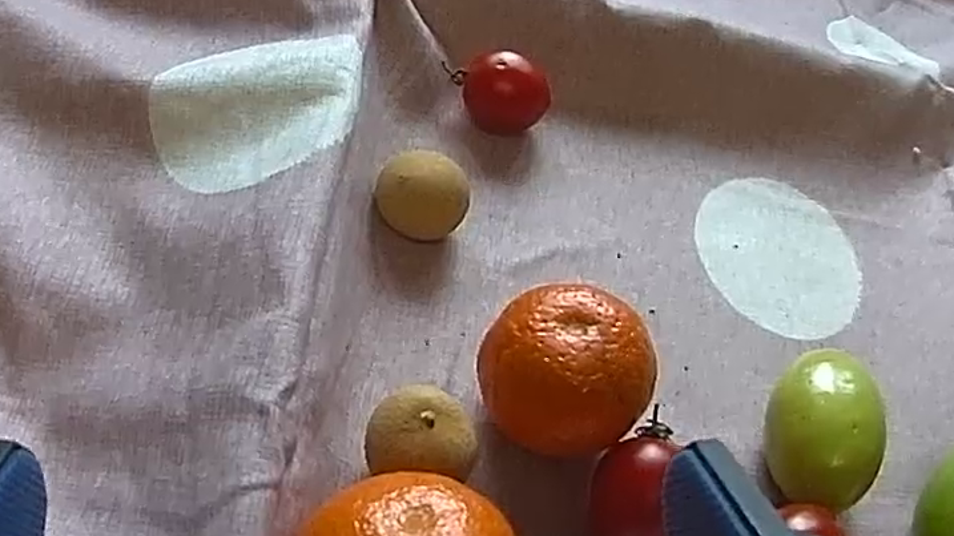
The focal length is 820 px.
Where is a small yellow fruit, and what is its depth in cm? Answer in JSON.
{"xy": [417, 427], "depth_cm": 17.6}
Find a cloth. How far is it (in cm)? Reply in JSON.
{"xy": [25, 121], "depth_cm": 24.4}
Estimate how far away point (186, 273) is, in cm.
20.3
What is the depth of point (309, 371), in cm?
18.1
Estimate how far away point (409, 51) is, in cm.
27.2
